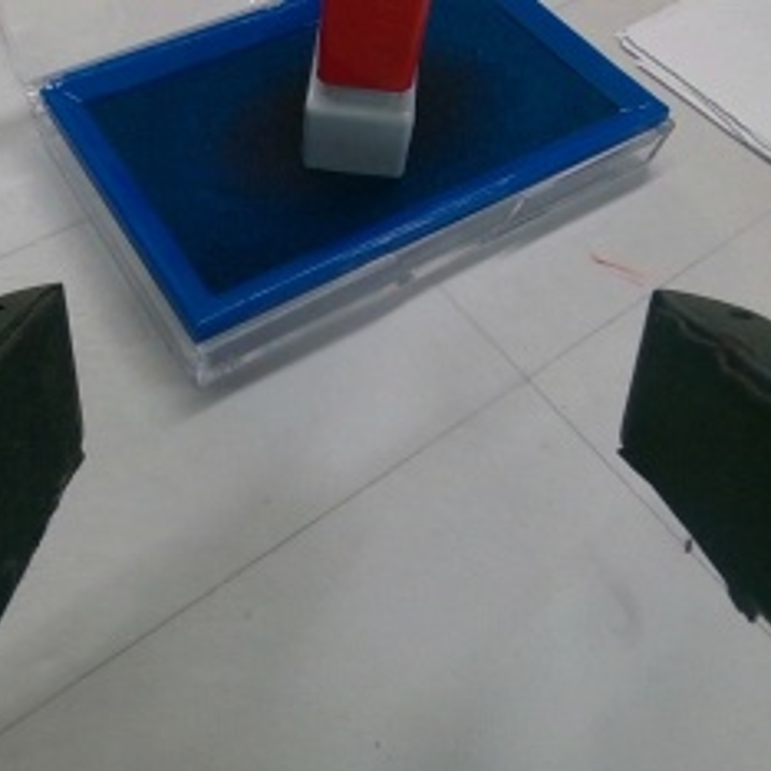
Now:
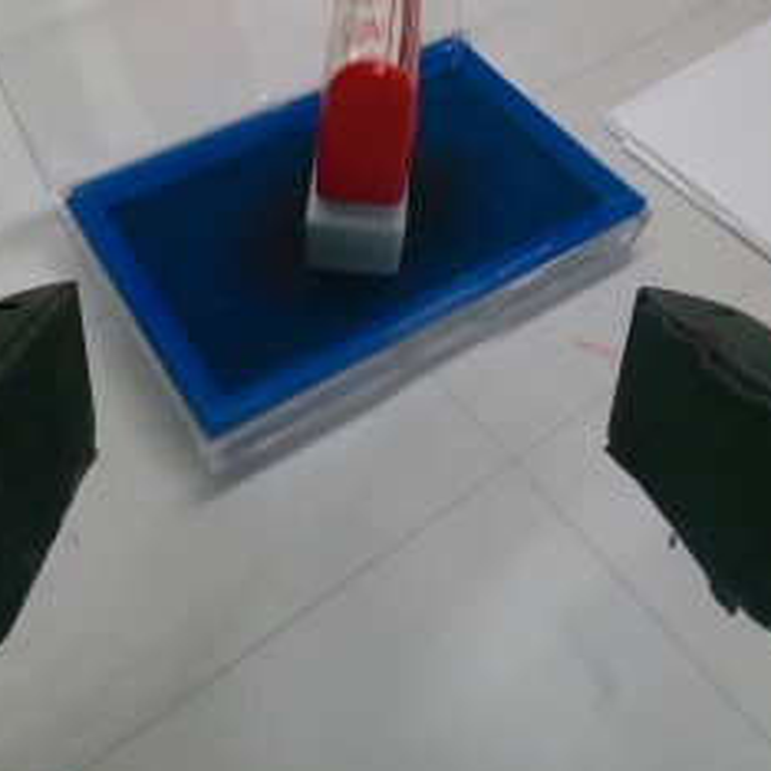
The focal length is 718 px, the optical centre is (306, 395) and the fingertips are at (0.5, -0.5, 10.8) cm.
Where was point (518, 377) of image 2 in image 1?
[531, 293]
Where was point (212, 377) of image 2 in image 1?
[200, 278]
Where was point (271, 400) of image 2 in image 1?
[265, 305]
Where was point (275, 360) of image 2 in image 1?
[269, 262]
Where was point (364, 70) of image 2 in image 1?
out of view
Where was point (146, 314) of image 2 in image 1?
[129, 214]
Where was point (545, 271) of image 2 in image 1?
[561, 181]
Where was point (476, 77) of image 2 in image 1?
out of view
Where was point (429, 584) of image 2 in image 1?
[436, 504]
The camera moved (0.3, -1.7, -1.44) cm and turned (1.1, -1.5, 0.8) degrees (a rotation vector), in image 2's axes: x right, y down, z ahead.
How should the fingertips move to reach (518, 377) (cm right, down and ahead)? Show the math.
In image 1: (531, 293)
Lens distortion: small
Corrected for the turn = (531, 293) rotated by (-1.1, 1.5, -0.8) degrees = (550, 303)
Disparity in y = 303 - 377 = -74 px
Pixels from centre = 303 - 395 = -92 px
Depth = (focal length · move down - pixels from centre · move ahead) / disparity = (718 · (-1.7) - (-92) · (-1.44)) / (-74) = (-1220.6 - 132.48) / (-74) = -1353.08 / (-74) = 18.3 cm
Right of the camera = (x - centre x) · depth / focal length = (518 - 306) · 18.3 / 718 = 5.4 cm
Down from the camera = (y - centre y) · depth / focal length = (377 - 395) · 18.3 / 718 = -0.5 cm
Offset = (right, down, depth) - fingertips = (5.4, -0.5, 18.3) - (0.5, -0.5, 10.8) = (4.9, 0.0, 7.5) cm
Would closing now pinch that exact spot? no
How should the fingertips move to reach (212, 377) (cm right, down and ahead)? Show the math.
In image 1: (200, 278)
Lens distortion: small
Corrected for the turn = (200, 278) rotated by (-1.1, 1.5, -0.8) degrees = (218, 294)
Disparity in y = 294 - 377 = -83 px
Pixels from centre = 294 - 395 = -101 px
Depth = (focal length · move down - pixels from centre · move ahead) / disparity = (718 · (-1.7) - (-101) · (-1.44)) / (-83) = (-1220.6 - 145.44) / (-83) = -1366.04 / (-83) = 16.5 cm
Right of the camera = (x - centre x) · depth / focal length = (212 - 306) · 16.5 / 718 = -2.2 cm
Down from the camera = (y - centre y) · depth / focal length = (377 - 395) · 16.5 / 718 = -0.4 cm
Offset = (right, down, depth) - fingertips = (-2.2, -0.4, 16.5) - (0.5, -0.5, 10.8) = (-2.7, 0.1, 5.7) cm
Would closing now pinch that exact spot? no
